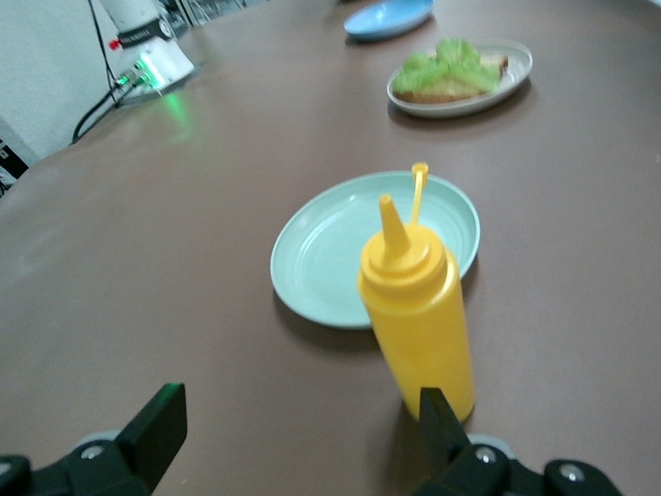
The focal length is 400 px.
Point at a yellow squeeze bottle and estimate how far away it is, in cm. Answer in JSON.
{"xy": [409, 283], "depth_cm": 16.5}
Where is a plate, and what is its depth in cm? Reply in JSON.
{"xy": [317, 248], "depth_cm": 41.4}
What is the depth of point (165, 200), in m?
0.605
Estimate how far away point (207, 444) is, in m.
0.303
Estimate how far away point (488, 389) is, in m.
0.270
